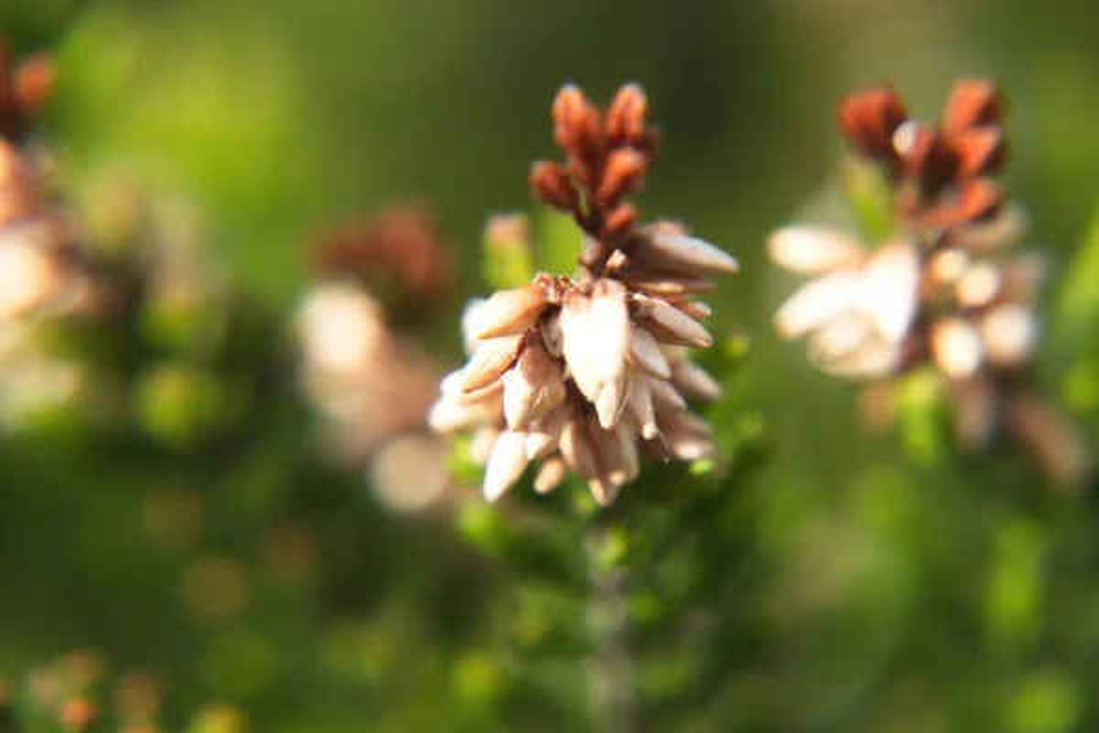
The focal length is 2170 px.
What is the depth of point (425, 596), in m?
0.170
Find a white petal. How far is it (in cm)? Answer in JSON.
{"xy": [579, 345], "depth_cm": 11.5}
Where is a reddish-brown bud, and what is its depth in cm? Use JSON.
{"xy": [577, 125], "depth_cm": 11.9}
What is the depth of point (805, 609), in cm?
17.8
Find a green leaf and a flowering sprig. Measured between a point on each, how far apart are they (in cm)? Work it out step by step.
Green leaf: at (508, 251), depth ≈ 13.1 cm
Flowering sprig: at (592, 327), depth ≈ 11.5 cm
Difference across the image ≈ 0.7 cm
Depth difference = 13.1 − 11.5 = 1.6 cm
Total distance = √(difference across the image² + depth difference²) = √(0.7² + 1.6²) = 1.7 cm
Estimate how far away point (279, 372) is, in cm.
16.8
